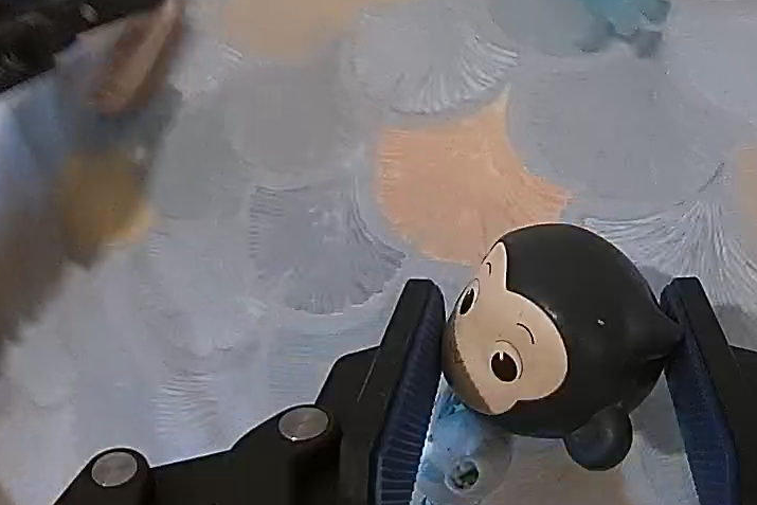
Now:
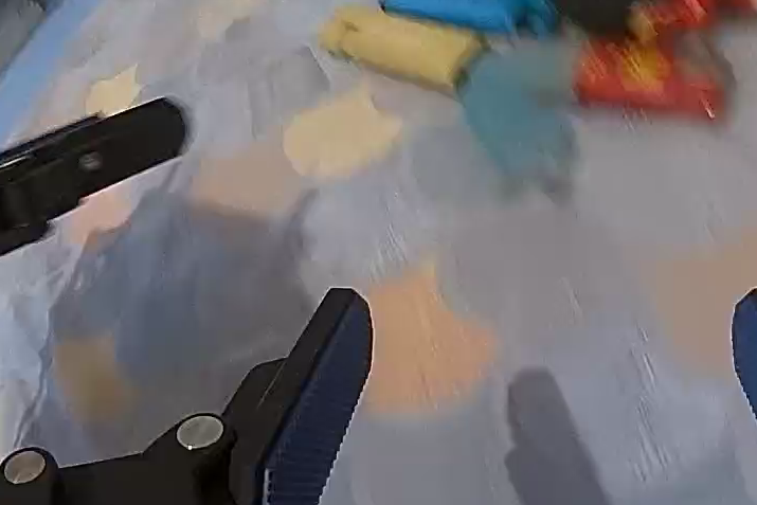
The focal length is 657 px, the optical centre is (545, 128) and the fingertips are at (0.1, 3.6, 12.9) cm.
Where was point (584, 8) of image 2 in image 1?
out of view
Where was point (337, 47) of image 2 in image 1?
out of view
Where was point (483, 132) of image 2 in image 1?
out of view
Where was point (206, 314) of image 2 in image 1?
[239, 131]
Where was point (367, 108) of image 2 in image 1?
out of view
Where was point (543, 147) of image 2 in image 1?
out of view
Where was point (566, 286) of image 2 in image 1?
[648, 151]
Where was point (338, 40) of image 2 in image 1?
out of view
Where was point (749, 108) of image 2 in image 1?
out of view
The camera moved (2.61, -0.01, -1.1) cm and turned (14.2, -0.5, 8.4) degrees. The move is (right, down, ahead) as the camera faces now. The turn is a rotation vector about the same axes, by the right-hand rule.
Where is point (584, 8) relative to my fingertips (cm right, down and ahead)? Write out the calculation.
Same point in image 1: out of view, so can't triangulate
Depth by eye ≈ 21.2 cm
Right of the camera = (x - centre x) * depth / focal length = (584 - 545) * 21.2 / 657 = 1.3 cm
Down from the camera = (y - centre y) * depth / focal length = (8 - 128) * 21.2 / 657 = -3.9 cm
From the fingertips = (right, down, depth) - fingertips = (1.3, -3.9, 21.2) - (0.1, 3.6, 12.9) = (1.2, -7.5, 8.3) cm
Between the fingers? no
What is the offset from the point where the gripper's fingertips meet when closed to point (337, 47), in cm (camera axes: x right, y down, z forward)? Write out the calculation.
Same point in image 1: out of view, so can't triangulate
Depth by eye ≈ 26.0 cm
Right of the camera ≈ -8.6 cm
Down from the camera ≈ -3.4 cm
From the fingertips = (right, down, depth) - fingertips = (-8.6, -3.4, 26.0) - (0.1, 3.6, 12.9) = (-8.7, -7.0, 13.1) cm
Between the fingers? no
